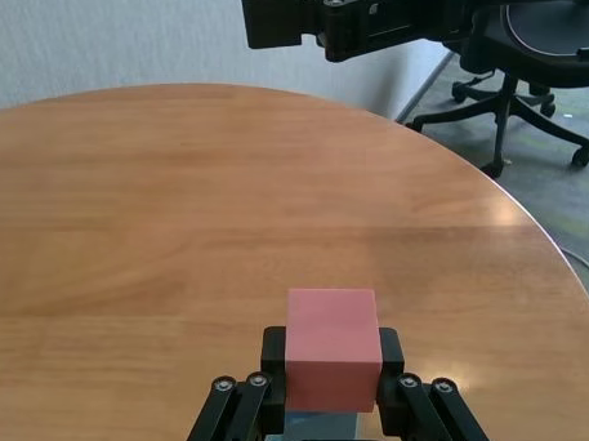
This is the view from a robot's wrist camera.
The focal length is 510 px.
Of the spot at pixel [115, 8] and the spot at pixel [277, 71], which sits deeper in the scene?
the spot at pixel [277, 71]
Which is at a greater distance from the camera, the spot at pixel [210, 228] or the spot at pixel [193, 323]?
the spot at pixel [210, 228]
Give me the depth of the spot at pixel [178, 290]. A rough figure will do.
306 mm
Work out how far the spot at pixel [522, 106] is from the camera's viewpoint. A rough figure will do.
1752 mm
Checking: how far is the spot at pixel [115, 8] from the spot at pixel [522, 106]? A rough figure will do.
1530 mm
